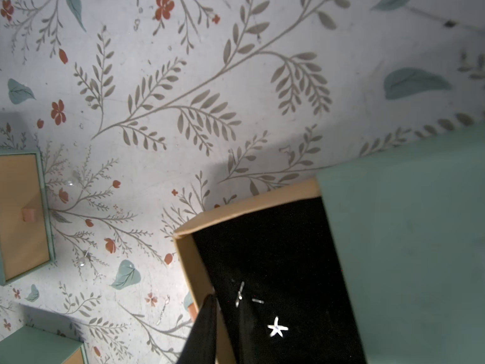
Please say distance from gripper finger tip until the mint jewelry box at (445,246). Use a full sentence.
From the fingertips, the distance to the mint jewelry box at (445,246) comes to 0.079m.

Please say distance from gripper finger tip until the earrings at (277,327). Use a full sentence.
From the fingertips, the distance to the earrings at (277,327) comes to 0.031m.

